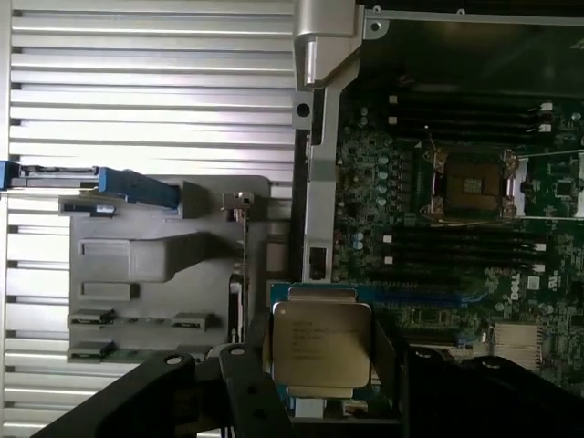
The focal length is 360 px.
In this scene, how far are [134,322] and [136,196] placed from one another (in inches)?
7.03

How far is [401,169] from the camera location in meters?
0.359

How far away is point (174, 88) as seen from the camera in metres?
0.393

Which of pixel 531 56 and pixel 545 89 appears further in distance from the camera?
pixel 545 89

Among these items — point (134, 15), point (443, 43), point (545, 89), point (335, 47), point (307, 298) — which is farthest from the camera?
point (134, 15)

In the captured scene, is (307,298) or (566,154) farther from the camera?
(566,154)

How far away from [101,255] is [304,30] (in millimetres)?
310

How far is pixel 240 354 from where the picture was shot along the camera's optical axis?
106 millimetres

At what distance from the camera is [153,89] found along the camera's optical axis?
394 mm

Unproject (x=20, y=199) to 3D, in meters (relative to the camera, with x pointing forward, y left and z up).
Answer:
(0.402, 0.306, 0.027)

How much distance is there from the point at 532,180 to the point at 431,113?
0.124 metres

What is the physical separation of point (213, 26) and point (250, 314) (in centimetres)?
31.6

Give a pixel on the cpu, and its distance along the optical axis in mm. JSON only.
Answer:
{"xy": [321, 345], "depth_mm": 140}

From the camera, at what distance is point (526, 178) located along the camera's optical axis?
35.2 centimetres

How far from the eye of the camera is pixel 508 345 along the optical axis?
0.361 m

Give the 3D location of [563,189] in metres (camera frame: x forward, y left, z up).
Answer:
(0.360, -0.276, 0.034)

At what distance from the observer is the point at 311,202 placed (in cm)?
21.6

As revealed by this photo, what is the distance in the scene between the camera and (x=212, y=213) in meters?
0.384
